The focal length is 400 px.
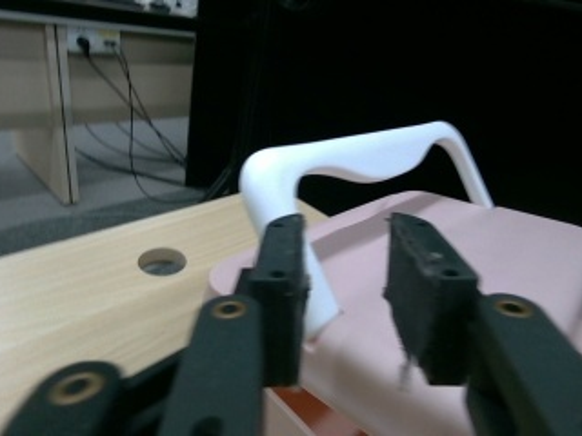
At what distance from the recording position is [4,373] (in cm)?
29.3

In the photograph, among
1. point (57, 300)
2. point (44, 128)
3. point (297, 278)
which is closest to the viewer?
point (297, 278)

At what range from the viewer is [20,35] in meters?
1.256

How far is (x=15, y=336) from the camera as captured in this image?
320mm

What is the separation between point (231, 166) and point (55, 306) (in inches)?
44.00

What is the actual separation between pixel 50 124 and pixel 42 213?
1.038 ft

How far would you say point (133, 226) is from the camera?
1.561ft

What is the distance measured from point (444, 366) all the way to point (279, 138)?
137.3cm

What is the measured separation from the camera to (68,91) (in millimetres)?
1387

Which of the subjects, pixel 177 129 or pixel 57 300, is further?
pixel 177 129

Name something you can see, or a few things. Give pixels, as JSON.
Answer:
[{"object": "lid", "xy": [491, 253]}]

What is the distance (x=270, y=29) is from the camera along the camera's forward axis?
1259 millimetres

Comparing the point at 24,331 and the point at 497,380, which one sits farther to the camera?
the point at 24,331

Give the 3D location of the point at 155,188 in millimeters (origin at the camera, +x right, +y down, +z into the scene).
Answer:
(-577, -129, 1719)

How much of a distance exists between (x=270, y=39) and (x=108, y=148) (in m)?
1.089

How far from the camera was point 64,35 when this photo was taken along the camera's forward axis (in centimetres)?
131.7

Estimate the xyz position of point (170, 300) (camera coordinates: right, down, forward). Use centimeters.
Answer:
(-11.4, 7.9, 38.1)

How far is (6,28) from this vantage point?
1225 millimetres
